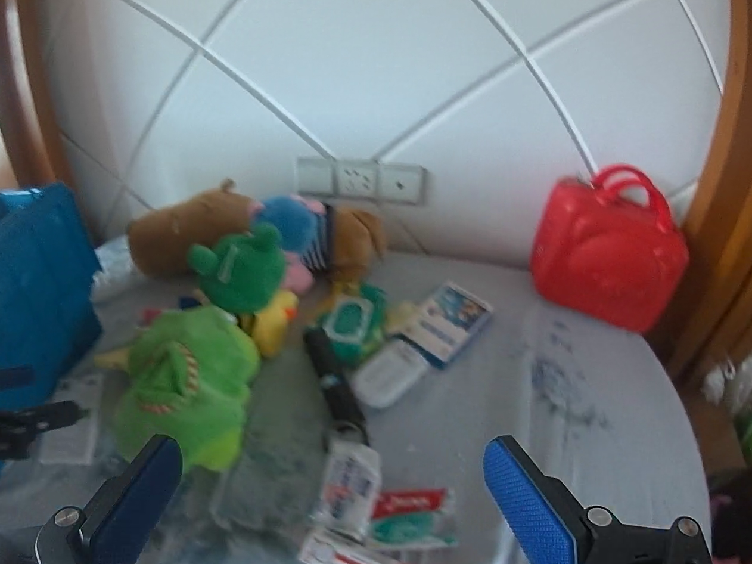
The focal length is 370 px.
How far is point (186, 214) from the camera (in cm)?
55.2
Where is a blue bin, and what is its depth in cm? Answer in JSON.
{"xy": [24, 276], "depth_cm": 32.7}
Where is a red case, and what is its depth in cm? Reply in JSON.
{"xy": [610, 257], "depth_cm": 47.8}
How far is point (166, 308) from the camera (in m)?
0.588
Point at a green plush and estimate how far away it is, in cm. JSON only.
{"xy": [239, 274], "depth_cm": 43.0}
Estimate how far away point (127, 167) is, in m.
0.686
